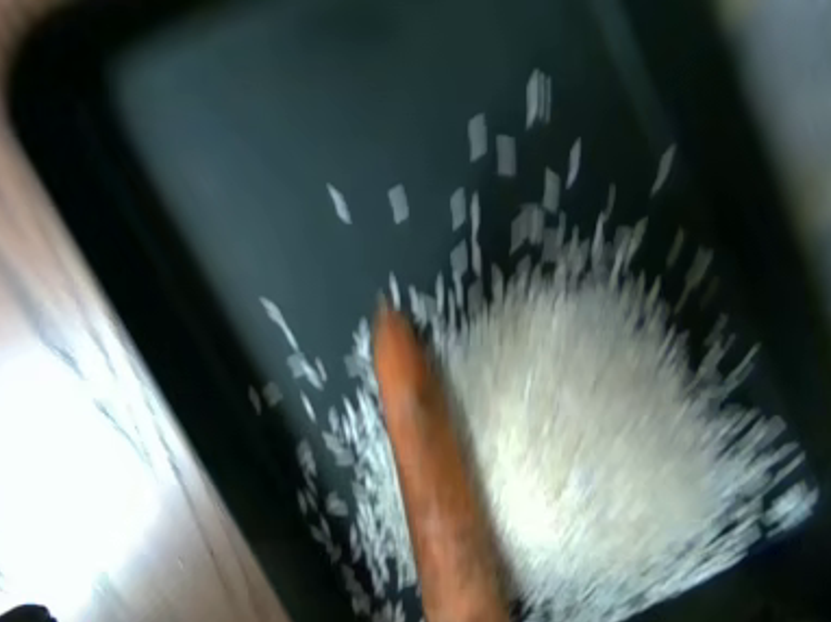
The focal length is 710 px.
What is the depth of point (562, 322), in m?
0.241
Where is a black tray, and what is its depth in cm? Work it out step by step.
Pixel: (196, 109)
Endpoints: (194, 447), (762, 163)
Size in the image = sqrt((762 - 194)^2 + (447 - 163)^2) = 635 px
Actual size ≈ 20.4 cm
Depth = focal length * actual size / size in the image = 710 * 20.4 / 635 = 22.8 cm
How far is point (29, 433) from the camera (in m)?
0.244
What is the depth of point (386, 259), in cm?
23.6
